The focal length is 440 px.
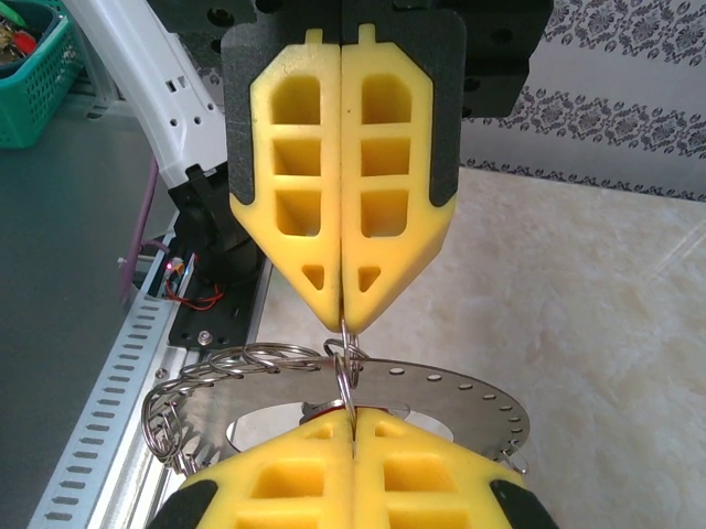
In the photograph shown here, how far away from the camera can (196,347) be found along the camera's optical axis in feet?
1.341

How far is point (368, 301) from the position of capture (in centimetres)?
9.9

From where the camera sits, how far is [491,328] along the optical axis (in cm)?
47.2

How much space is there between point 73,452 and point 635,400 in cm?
52.2

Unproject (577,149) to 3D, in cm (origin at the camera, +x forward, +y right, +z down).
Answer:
(69.7, 36.3, -19.4)

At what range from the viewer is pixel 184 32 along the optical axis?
0.113m

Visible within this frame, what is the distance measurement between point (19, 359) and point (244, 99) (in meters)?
0.416

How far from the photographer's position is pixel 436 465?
7.0 centimetres

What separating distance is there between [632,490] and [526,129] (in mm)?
510

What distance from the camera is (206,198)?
34.7 cm

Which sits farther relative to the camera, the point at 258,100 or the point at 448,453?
the point at 258,100

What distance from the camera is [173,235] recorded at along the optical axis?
50.1 centimetres

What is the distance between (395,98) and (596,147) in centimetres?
72.6

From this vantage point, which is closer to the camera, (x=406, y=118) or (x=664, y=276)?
(x=406, y=118)

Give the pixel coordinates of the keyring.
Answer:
(345, 386)

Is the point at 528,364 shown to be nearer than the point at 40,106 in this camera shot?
Yes

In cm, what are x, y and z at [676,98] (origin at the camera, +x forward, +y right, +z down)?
(62.3, 47.0, -24.8)

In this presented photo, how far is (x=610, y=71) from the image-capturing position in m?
0.598
